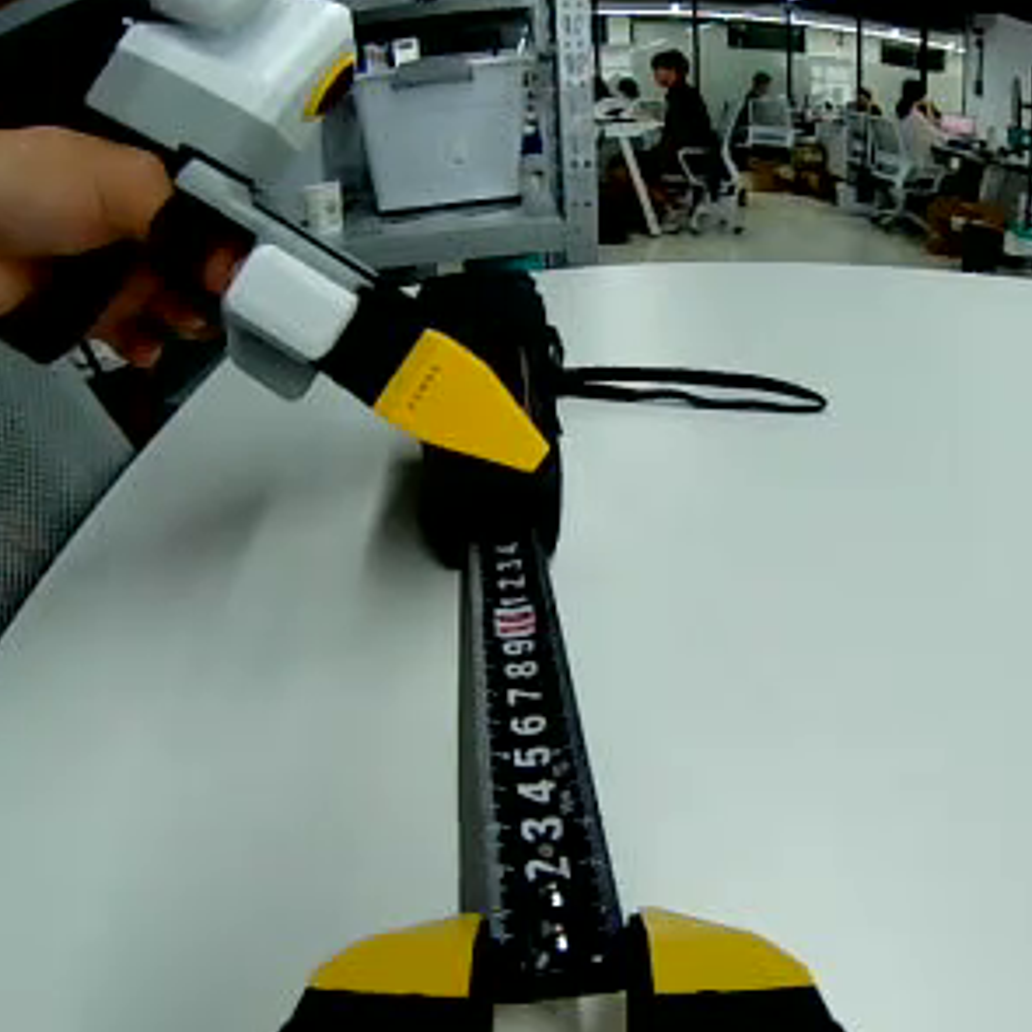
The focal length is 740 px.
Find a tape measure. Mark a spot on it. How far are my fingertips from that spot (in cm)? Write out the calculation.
Where the fingertips would meet: pixel (593, 905), depth ≈ 12.5 cm
Tape measure: pixel (536, 858), depth ≈ 12.7 cm
Ahead = object depth − fingertip depth = 12.7 − 12.5 = 0.2 cm
Right of the fingertips ≈ -1.0 cm
Down from the fingertips ≈ -0.9 cm
Straight-line distance = √(ahead² + right² + down²) = √(0.2² + (-1.0)² + (-0.9)²) = 1.4 cm
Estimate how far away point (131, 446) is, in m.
0.360
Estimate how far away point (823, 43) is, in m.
4.937
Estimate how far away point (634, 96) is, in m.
4.489
